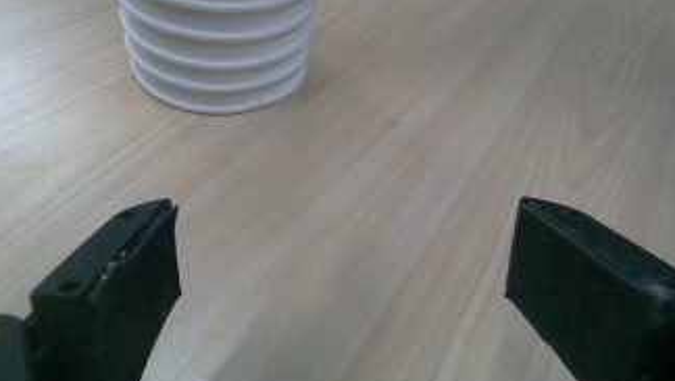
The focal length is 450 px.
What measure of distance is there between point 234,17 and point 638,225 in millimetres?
185

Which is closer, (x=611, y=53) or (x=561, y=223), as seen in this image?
(x=561, y=223)

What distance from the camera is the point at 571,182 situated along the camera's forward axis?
0.21 m

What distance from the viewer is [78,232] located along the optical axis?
0.15 metres

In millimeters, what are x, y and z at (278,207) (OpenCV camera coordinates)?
(-23, 6, 171)

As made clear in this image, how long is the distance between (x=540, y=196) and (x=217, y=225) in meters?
0.14

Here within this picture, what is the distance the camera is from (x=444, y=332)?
14.9 cm

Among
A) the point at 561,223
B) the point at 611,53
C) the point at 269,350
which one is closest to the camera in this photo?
the point at 561,223

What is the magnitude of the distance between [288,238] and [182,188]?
46 millimetres

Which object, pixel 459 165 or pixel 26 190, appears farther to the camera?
pixel 459 165

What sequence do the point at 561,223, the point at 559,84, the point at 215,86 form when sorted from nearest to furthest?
the point at 561,223
the point at 215,86
the point at 559,84

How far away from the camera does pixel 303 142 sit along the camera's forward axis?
0.20m

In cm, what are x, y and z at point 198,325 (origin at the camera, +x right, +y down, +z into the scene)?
(-4.2, 4.1, 13.5)

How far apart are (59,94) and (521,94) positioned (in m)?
0.23

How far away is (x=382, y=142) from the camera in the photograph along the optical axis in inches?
8.07

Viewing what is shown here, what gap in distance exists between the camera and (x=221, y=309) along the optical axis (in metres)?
0.14

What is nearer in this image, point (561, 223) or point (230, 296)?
point (561, 223)

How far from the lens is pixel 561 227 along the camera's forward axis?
0.08 meters

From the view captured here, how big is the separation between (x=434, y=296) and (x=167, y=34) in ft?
0.46

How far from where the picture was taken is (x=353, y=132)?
207 millimetres

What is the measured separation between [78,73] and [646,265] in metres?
0.22

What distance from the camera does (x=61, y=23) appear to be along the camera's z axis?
0.23m

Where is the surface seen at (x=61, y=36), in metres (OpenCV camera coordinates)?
(-0.140, -0.078, 0.218)
